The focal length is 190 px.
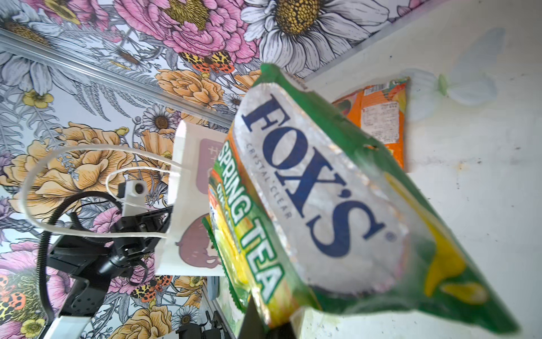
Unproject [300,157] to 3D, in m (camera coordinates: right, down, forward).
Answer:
(0.014, -0.008, 0.078)

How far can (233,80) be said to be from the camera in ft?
2.002

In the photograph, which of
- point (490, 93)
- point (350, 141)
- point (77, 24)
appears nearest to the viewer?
point (350, 141)

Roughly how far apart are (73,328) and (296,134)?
552 mm

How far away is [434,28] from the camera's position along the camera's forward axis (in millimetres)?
266

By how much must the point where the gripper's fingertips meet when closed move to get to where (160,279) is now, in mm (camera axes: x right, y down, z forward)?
(-450, 351, 724)

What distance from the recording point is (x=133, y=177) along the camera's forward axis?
0.760 metres

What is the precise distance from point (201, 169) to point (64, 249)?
12.00 inches

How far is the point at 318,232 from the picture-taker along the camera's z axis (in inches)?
2.49

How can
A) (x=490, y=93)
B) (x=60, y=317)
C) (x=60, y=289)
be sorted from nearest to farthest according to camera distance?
(x=490, y=93) → (x=60, y=317) → (x=60, y=289)

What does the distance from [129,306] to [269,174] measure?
0.997m

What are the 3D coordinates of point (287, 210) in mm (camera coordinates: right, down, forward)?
(8, 11, 70)

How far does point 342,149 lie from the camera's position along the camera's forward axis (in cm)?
7.3

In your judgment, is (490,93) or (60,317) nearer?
(490,93)

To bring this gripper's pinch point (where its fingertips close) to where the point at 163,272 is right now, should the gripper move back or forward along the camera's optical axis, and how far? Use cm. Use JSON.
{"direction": "forward", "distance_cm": 13.3}

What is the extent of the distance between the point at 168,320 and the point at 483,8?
1194mm

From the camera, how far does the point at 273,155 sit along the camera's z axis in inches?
3.31

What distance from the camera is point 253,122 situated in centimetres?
9.3

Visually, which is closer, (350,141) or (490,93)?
(350,141)

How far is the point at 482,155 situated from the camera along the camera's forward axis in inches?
8.08

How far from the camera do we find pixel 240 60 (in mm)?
508

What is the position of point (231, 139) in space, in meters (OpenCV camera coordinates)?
(-0.017, -0.019, 0.097)

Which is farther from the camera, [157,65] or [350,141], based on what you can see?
[157,65]

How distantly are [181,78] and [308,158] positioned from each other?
2.387 ft

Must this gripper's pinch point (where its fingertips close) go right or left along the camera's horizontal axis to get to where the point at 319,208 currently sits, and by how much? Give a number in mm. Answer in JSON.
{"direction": "right", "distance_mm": 20}

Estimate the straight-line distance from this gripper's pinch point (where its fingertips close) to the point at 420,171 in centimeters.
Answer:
26.4

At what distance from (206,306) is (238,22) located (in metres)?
0.942
